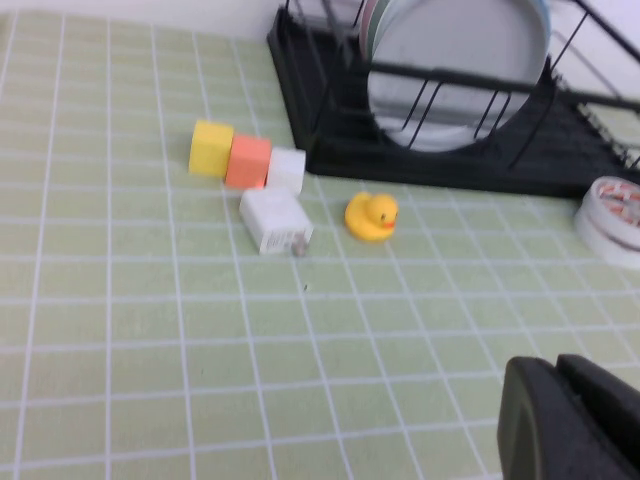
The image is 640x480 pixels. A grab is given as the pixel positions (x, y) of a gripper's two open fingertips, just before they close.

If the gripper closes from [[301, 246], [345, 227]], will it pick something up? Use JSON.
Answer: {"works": false, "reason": "misses"}

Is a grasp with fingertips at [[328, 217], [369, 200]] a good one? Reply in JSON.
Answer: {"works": false, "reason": "slips"}

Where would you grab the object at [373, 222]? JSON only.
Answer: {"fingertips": [[340, 203], [397, 241]]}

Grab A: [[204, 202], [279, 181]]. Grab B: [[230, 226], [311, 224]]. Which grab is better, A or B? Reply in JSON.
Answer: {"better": "B", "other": "misses"}

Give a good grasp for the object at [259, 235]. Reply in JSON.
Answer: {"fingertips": [[229, 224], [320, 239]]}

